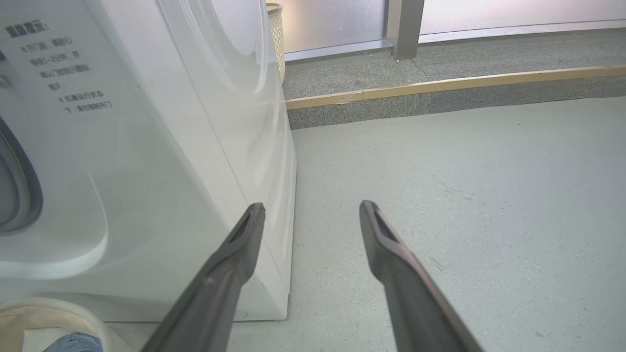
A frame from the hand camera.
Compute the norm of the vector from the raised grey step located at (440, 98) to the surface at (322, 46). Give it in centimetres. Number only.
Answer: 53.7
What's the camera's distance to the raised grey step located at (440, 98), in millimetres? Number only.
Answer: 841
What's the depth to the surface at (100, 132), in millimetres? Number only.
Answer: 145
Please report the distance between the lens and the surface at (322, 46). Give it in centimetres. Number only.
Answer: 104.3
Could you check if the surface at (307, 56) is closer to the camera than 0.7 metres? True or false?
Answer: False
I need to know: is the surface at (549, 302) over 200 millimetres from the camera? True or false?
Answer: True
